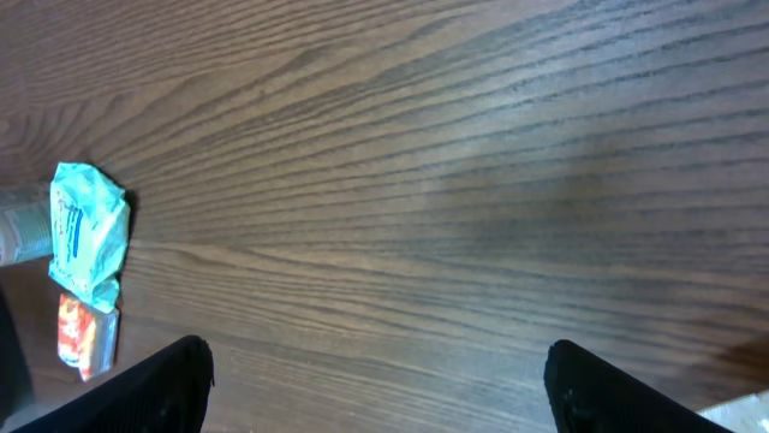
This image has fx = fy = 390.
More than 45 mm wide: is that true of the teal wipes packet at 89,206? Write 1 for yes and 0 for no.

1

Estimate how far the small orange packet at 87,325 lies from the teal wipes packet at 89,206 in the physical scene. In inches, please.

4.7

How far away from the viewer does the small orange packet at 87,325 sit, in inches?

13.7

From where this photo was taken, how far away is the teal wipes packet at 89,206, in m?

0.304

